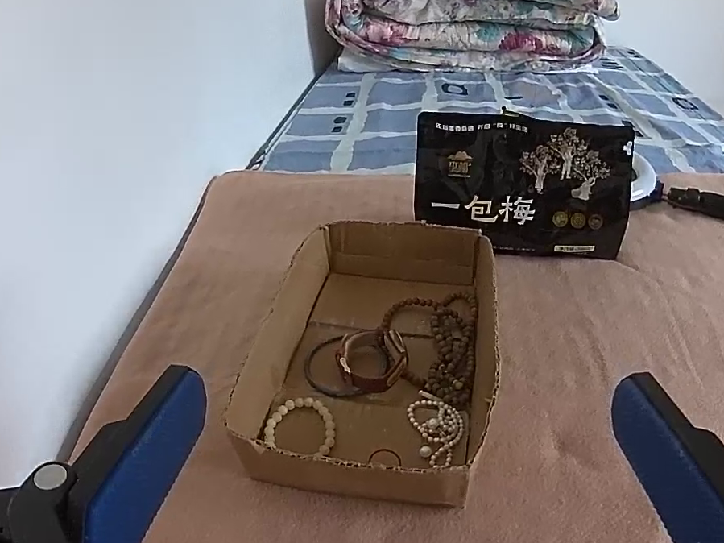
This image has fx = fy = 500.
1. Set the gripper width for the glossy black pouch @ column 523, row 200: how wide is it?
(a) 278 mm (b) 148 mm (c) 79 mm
(b) 148 mm
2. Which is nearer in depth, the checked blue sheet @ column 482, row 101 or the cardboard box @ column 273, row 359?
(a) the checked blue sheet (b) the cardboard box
(b) the cardboard box
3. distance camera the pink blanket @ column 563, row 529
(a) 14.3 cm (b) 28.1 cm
(b) 28.1 cm
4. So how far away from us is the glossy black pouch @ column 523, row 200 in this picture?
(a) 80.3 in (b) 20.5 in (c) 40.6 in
(b) 20.5 in
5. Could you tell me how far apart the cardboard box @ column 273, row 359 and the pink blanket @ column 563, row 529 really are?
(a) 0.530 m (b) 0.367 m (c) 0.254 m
(c) 0.254 m
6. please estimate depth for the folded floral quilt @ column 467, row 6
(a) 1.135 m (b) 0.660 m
(a) 1.135 m
